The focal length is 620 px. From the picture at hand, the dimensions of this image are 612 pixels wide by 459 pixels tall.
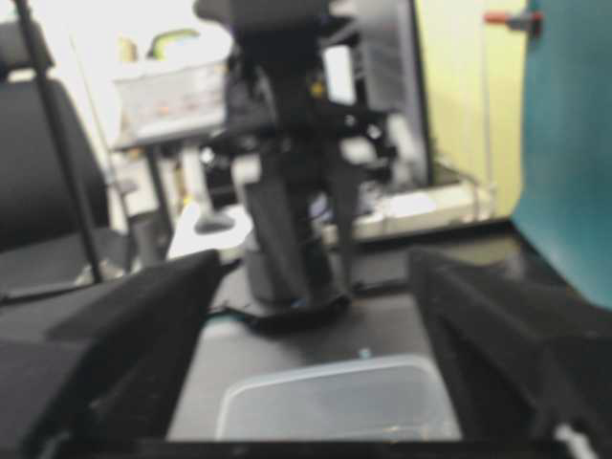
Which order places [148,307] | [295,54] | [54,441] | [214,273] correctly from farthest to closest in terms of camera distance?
[295,54] → [214,273] → [148,307] → [54,441]

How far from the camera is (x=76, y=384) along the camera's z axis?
83mm

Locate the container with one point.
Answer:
(335,400)

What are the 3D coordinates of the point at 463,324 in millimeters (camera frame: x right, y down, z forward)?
(31, 16, 119)

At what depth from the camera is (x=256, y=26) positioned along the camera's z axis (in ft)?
1.073

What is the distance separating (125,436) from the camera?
114 mm

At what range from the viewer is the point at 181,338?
132 mm

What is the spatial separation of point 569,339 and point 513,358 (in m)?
0.012

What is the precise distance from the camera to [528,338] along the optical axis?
0.089 meters

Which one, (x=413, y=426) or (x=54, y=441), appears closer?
(x=54, y=441)

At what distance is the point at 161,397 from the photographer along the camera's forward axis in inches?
4.77

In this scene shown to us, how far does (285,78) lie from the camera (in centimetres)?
36.3

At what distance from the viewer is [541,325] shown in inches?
3.59

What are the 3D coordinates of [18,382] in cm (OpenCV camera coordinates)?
(-3.6, 1.8, 7.9)

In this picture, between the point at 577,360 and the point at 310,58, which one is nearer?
the point at 577,360

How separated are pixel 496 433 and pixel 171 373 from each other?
0.209 ft

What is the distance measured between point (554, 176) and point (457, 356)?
1.926 ft
